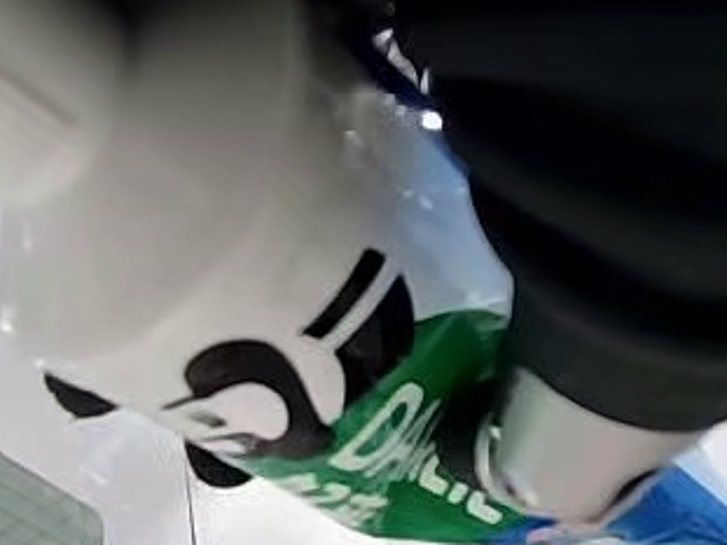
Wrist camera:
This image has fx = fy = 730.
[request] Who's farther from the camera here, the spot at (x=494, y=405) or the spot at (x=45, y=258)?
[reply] the spot at (x=494, y=405)
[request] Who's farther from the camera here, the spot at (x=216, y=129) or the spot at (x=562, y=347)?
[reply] the spot at (x=562, y=347)
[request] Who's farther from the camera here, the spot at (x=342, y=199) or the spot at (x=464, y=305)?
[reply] the spot at (x=464, y=305)
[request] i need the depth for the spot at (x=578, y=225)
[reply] 3.7 inches
